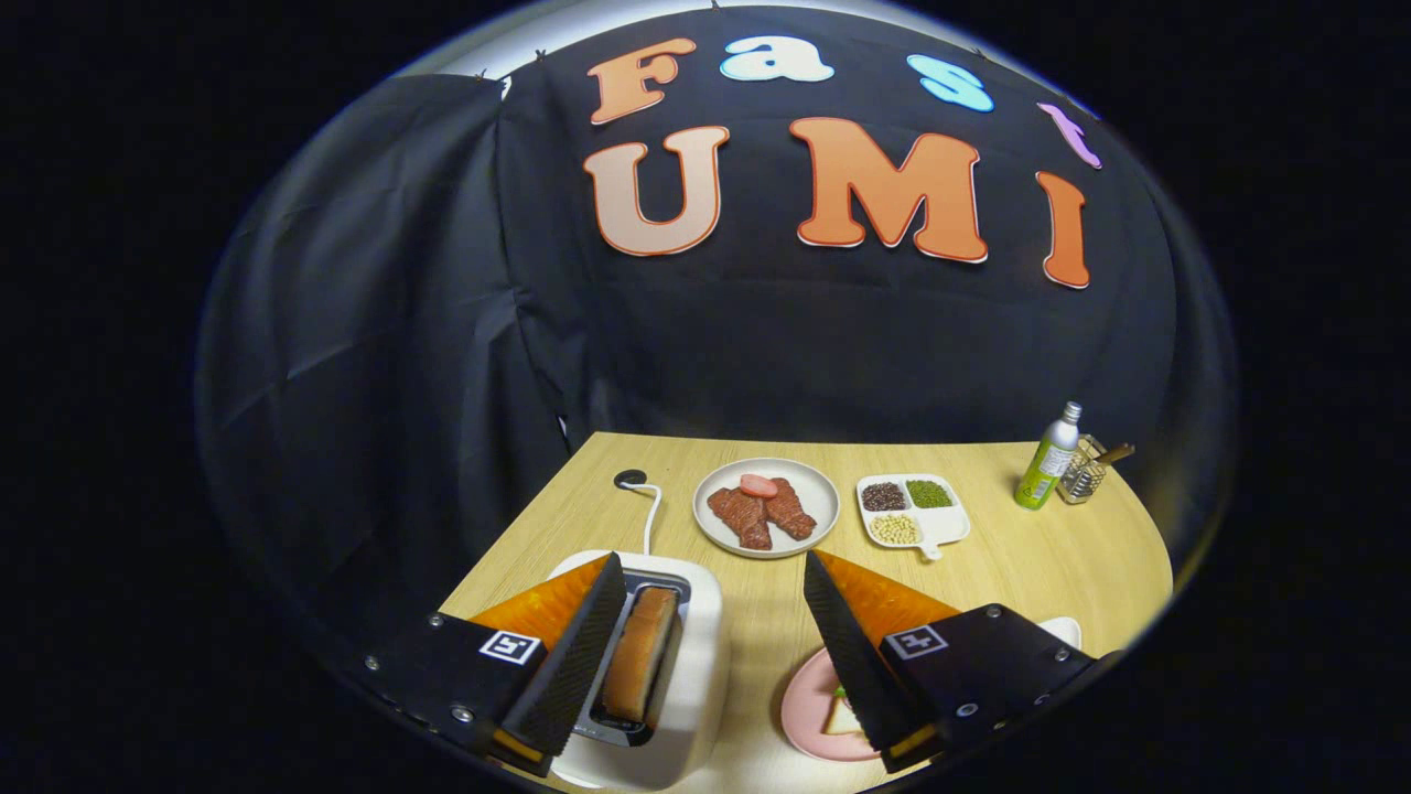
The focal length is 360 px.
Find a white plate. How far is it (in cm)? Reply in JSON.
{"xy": [816, 489], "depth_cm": 49.7}
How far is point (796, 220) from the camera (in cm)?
53.3
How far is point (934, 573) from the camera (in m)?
0.33
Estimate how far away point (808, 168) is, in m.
0.47
